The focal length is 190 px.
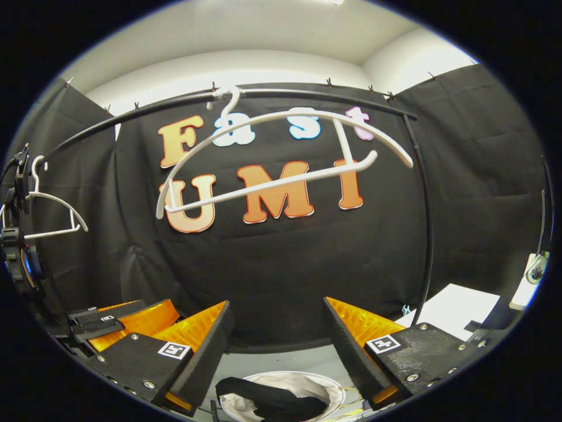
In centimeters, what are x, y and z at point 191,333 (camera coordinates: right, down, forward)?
(-5.3, 8.4, 8.1)

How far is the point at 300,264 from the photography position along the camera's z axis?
1035 mm

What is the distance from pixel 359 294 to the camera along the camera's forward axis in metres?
1.108

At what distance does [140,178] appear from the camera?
0.848 metres

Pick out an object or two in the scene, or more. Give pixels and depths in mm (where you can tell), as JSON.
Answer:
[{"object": "black clothes", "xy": [271, 401]}, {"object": "black rail post", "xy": [429, 234], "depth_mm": 331}, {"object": "white sheet", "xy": [461, 308]}, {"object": "hanger", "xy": [51, 214]}, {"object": "hamper", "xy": [326, 387]}]

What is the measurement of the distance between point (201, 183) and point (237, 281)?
0.655 m

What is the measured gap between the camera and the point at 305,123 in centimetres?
99.3

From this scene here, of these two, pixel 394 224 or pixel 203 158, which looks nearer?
pixel 203 158

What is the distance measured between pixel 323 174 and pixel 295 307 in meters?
1.135

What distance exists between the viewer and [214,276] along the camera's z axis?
97.7 centimetres

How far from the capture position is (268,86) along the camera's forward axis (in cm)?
103.3

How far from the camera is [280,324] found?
1035 millimetres

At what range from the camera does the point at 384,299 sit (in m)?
1.136

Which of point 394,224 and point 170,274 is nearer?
point 170,274

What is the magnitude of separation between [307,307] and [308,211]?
0.695 m

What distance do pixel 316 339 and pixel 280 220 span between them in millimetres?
1034

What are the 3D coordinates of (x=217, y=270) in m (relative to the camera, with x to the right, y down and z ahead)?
(-0.358, 0.382, 0.977)
